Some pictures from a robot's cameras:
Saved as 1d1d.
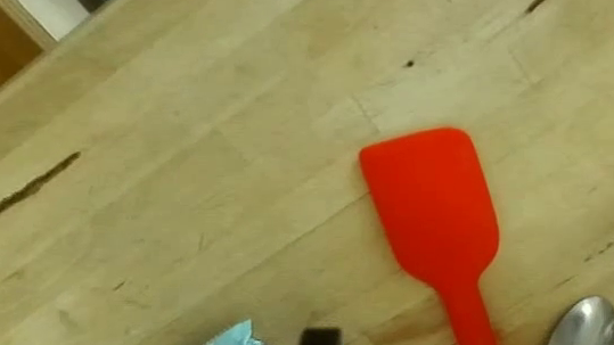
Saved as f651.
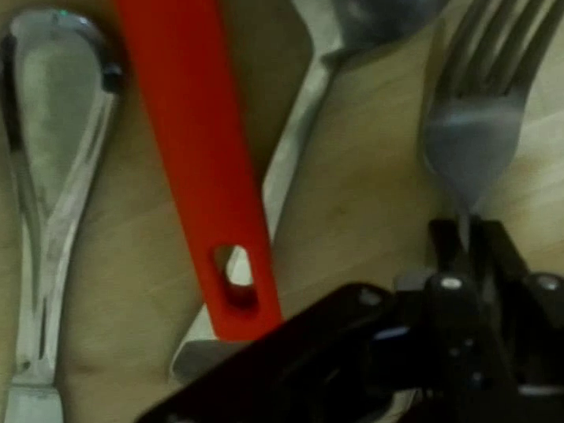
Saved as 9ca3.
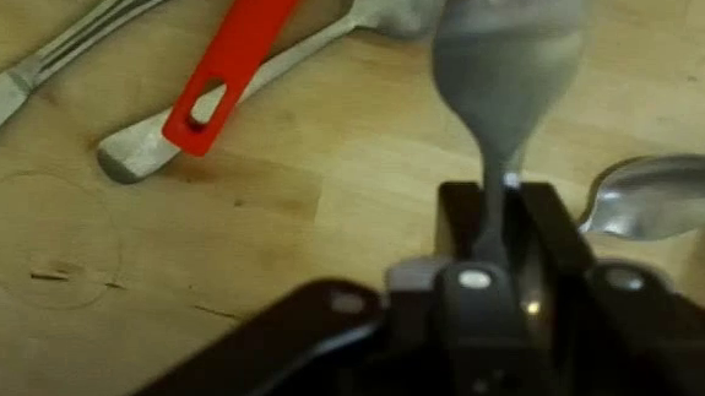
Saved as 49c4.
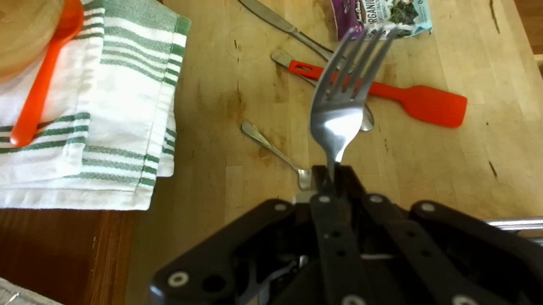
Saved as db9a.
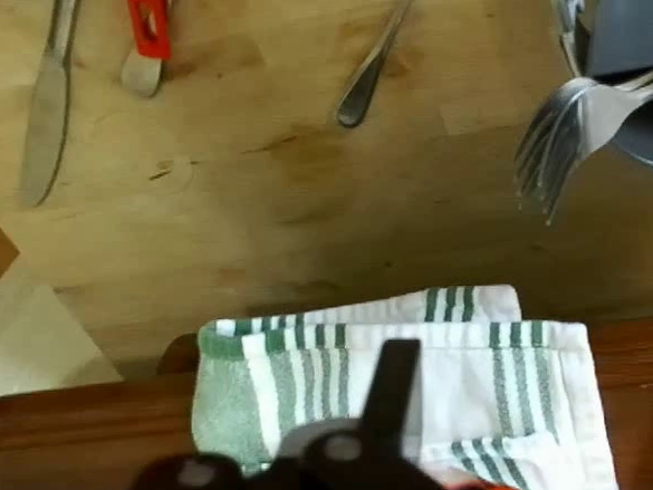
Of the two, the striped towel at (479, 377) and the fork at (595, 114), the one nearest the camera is the fork.
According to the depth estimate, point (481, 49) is 48 centimeters from the camera.
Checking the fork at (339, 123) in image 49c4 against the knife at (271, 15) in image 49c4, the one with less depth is the fork.
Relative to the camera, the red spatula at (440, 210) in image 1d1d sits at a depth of 41 centimeters.
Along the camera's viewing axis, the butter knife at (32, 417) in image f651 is 20 centimeters out.
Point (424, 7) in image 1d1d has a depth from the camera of 37 centimeters.
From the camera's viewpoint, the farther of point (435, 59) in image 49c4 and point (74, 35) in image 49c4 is point (435, 59) in image 49c4.
